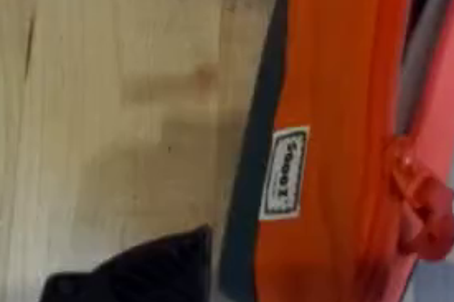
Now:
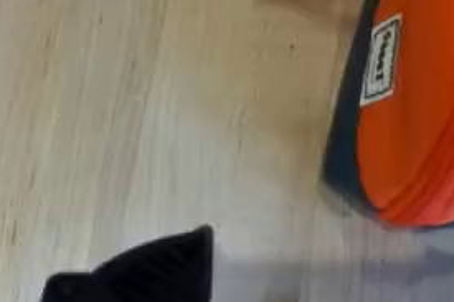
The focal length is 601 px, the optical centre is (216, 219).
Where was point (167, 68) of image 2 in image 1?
[31, 186]
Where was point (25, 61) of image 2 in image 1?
out of view
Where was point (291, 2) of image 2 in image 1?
[162, 98]
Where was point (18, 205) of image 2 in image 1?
out of view
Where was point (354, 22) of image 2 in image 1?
[239, 117]
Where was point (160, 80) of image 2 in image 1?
[25, 200]
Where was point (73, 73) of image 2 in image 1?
out of view
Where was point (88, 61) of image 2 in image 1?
out of view
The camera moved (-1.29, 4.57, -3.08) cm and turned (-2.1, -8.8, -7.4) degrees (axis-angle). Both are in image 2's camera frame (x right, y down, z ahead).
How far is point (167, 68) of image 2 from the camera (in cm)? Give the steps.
Match in image 1: (31, 186)
Lens distortion: small
With the camera's turn undone = (31, 186) rotated by (2.1, 8.8, 7.4) degrees = (134, 148)
Shift in y = 148 - 68 = 80 px
Pixels from centre = 148 - 219 = -71 px
Depth = (focal length × move down - pixels from centre × move ahead) / shift = (601 × 4.57 - (-71) × (-3.08)) / 80 = (2746.57 - 218.68) / 80 = 2527.89 / 80 = 31.6 cm
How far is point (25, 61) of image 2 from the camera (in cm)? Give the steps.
Match in image 1: out of view, so can't triangulate
Depth by eye ≈ 32.4 cm
